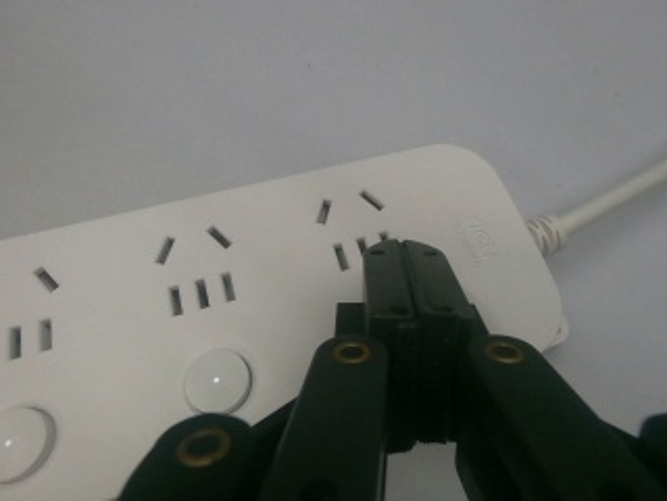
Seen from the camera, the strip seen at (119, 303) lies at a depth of 4.6 in.
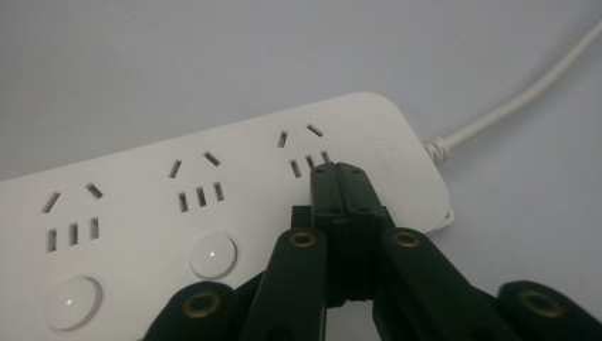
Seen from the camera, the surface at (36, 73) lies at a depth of 6.9 in.
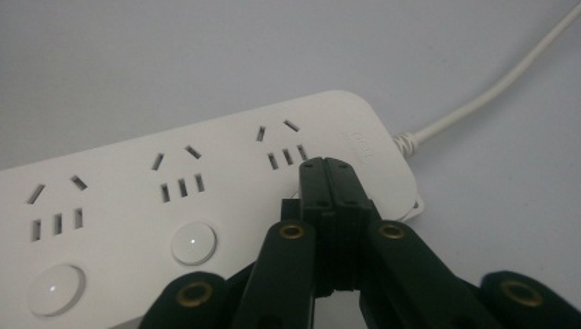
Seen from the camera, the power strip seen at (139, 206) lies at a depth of 4.4 in.
